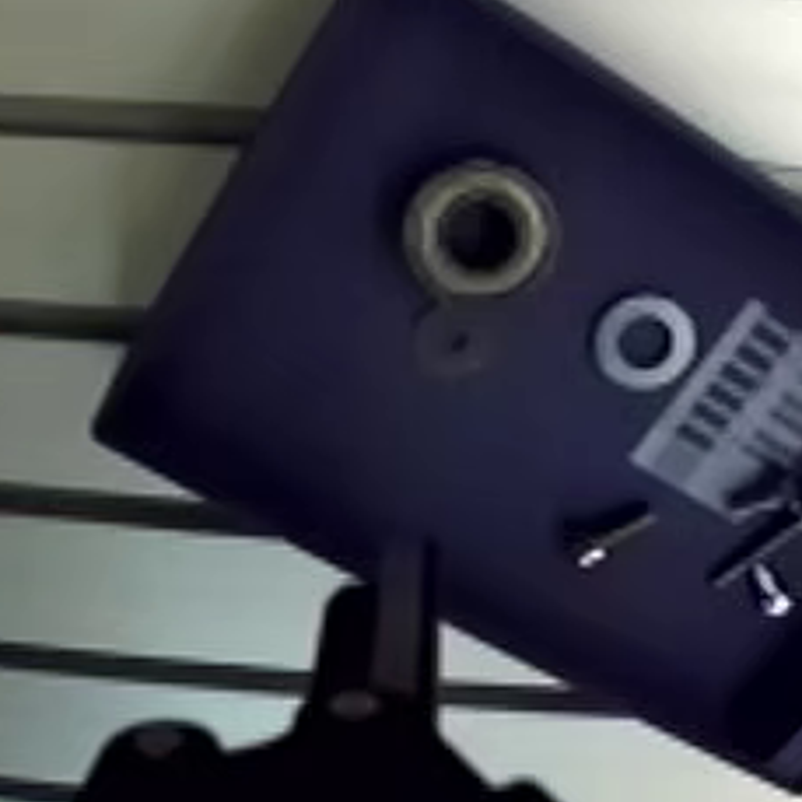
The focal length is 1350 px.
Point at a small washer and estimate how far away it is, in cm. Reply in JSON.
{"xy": [653, 334], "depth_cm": 31.1}
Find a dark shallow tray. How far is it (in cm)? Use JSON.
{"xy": [379, 190], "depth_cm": 29.5}
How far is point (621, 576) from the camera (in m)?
0.339
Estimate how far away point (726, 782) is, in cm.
38.3
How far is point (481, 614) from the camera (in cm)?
32.7
